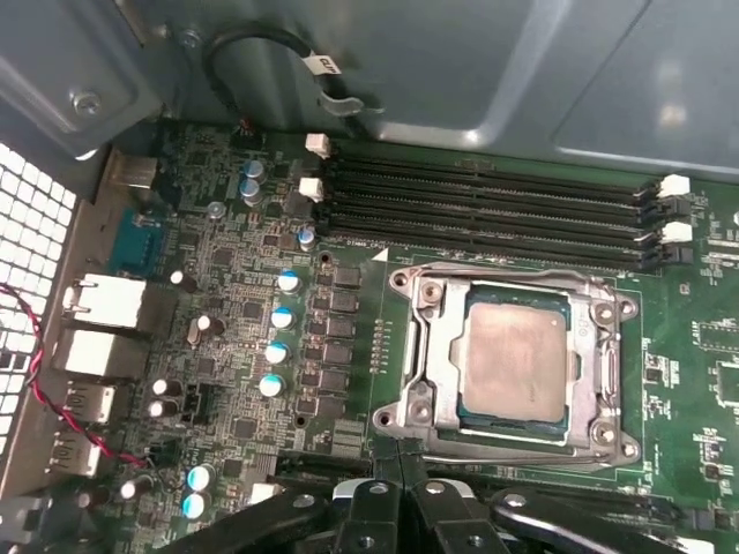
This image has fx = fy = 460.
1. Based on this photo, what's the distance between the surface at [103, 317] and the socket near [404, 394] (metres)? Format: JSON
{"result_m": 0.110}
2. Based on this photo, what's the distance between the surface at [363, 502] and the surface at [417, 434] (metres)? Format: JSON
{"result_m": 0.075}
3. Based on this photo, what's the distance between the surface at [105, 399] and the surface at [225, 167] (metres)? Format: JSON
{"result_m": 0.105}
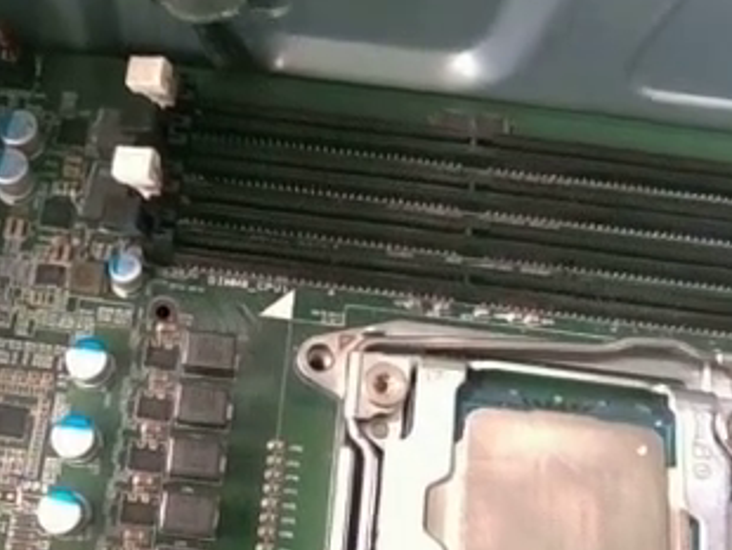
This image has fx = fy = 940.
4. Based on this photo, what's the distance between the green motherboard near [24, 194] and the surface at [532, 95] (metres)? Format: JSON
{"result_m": 0.111}
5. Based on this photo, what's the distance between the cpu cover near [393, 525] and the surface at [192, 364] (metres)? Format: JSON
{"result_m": 0.048}
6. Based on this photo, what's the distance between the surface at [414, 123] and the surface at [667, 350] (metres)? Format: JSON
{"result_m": 0.069}
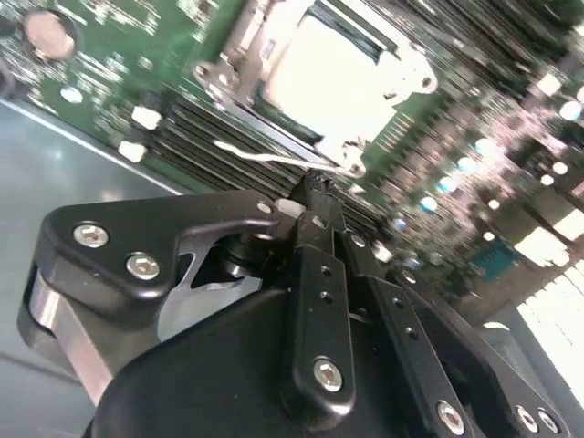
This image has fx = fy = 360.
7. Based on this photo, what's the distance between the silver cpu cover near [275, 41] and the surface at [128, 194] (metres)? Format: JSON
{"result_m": 0.112}
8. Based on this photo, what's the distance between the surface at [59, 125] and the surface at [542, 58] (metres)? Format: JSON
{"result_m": 0.237}
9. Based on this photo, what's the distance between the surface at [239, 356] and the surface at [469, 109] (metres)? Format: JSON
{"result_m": 0.173}
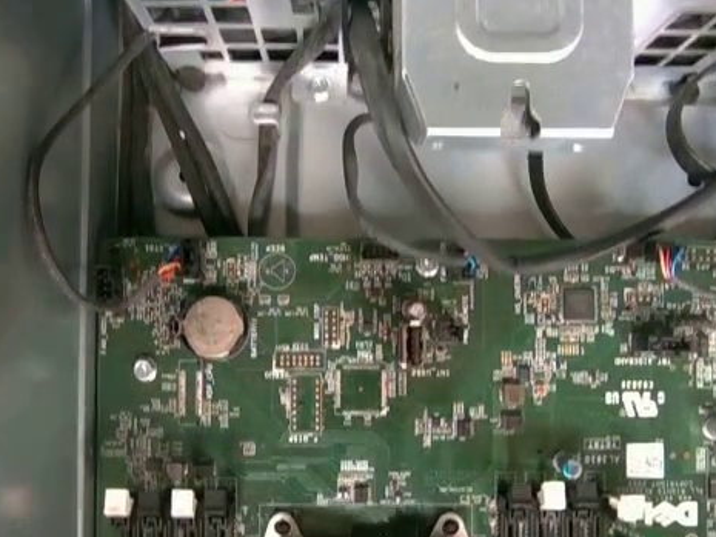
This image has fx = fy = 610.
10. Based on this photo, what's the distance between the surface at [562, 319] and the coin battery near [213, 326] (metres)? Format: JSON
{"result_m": 0.117}
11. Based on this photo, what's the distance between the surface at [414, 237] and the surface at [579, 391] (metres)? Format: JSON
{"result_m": 0.077}
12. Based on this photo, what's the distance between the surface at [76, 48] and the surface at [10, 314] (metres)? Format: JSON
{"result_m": 0.092}
